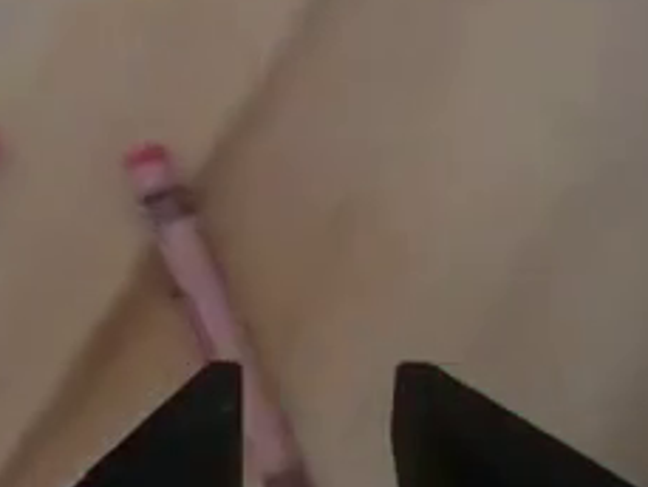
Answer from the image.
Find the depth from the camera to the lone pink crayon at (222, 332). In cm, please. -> 18.4 centimetres
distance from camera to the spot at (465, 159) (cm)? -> 19.0 centimetres
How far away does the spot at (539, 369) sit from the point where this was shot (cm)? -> 19.2 centimetres
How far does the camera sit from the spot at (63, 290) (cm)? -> 18.4 centimetres
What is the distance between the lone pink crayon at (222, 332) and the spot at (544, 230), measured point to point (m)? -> 0.069 metres
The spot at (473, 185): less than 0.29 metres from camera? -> Yes
